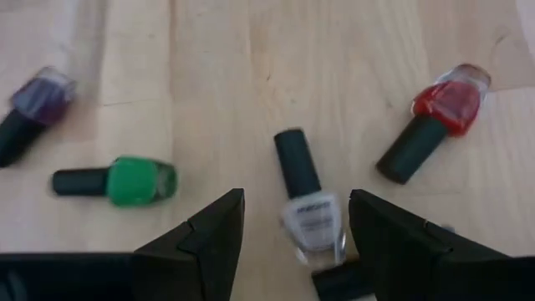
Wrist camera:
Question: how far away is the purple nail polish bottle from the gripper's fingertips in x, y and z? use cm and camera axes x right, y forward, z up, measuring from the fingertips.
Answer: (-13.6, 3.8, 4.7)

